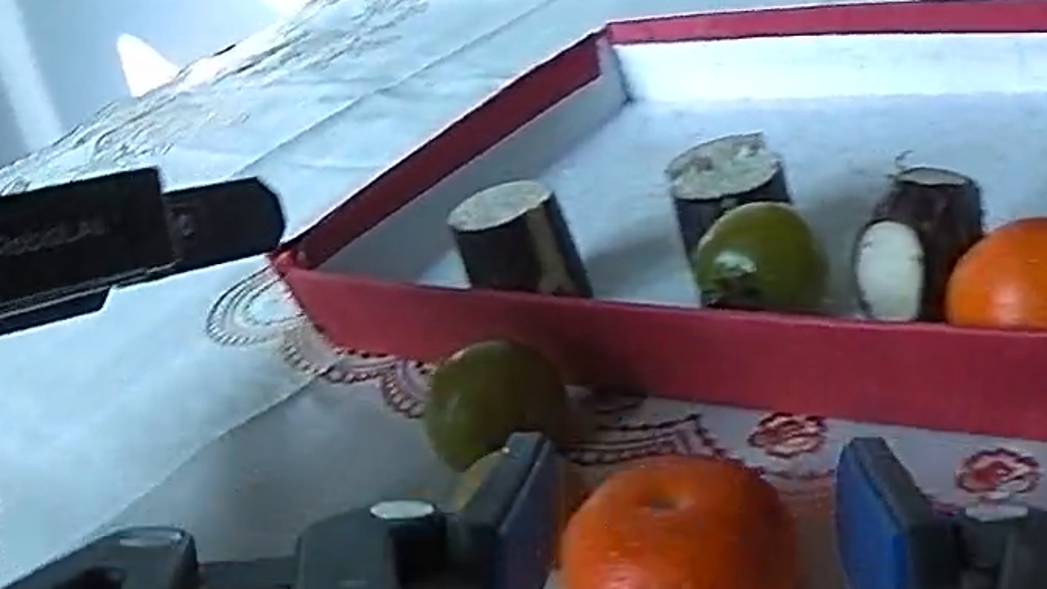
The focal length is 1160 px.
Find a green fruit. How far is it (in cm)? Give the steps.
Position in the image: (759, 255)
Edges: (694, 251), (825, 259)
Span in the image = sqrt((825 - 694)^2 + (259 - 251)^2) = 131 px
True span: about 3.3 cm
Distance = focal length * true span / span in the image = 1160 * 3.3 / 131 = 29.2 cm
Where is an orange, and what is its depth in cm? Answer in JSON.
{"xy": [682, 557], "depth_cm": 19.4}
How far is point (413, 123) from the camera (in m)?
0.539
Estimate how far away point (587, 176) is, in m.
0.427
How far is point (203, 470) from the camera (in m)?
0.299
